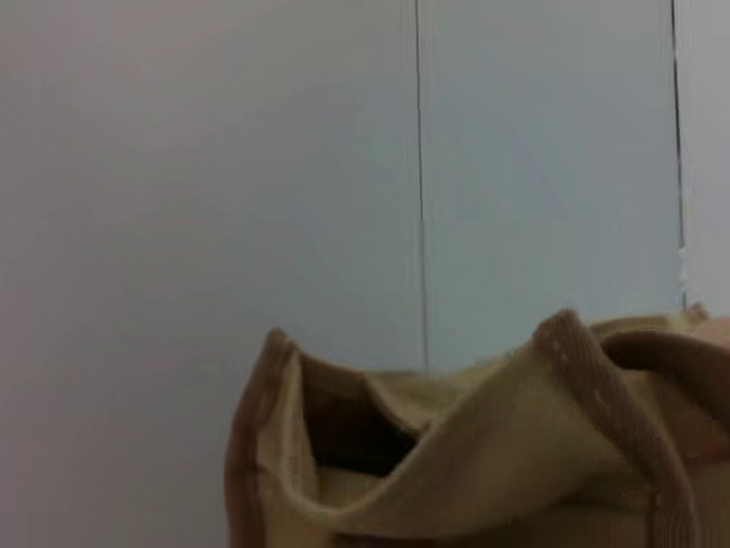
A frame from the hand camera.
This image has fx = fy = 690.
(1) Figure out the depth difference between point [413, 279] and the closer point [226, 160]
1) 5.4 cm 2) 11.0 cm
Solution: 2
(2) Which object, point [149, 277] or point [357, 220], has more distance to the camera?
1) point [149, 277] 2) point [357, 220]
Solution: 2
(3) What distance is there between point [226, 160] and point [357, 220]?
1) 11.2 cm 2) 5.2 cm
Solution: 1
